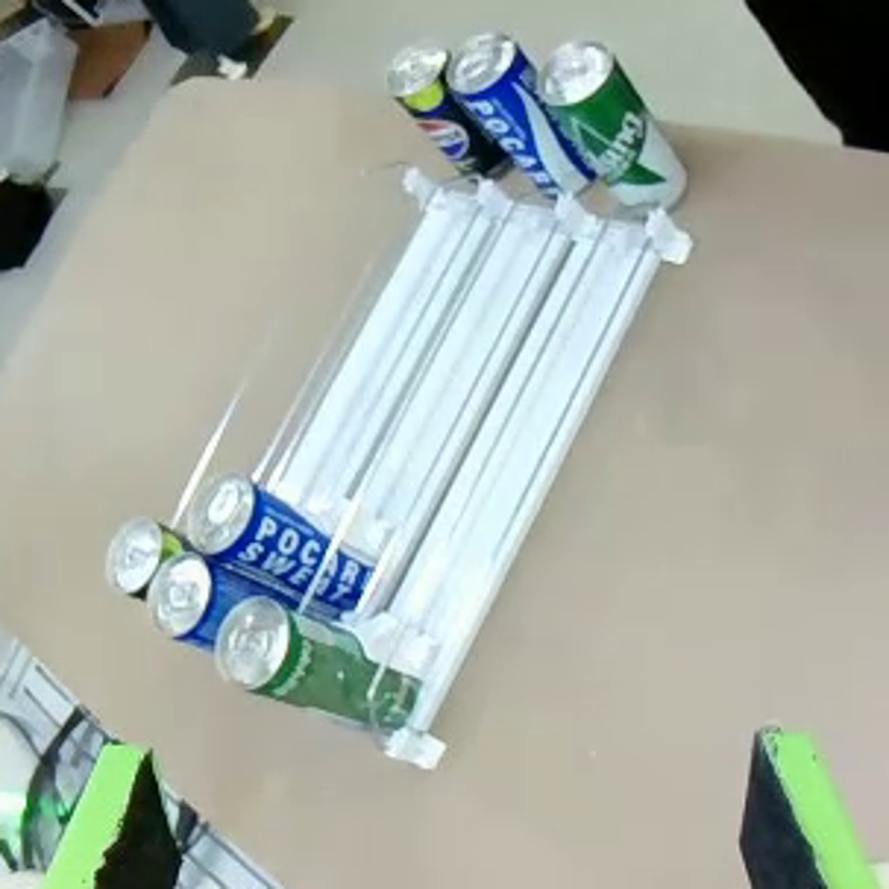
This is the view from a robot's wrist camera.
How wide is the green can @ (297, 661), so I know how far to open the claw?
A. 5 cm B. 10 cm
A. 5 cm
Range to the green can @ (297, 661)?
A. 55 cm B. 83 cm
A. 55 cm
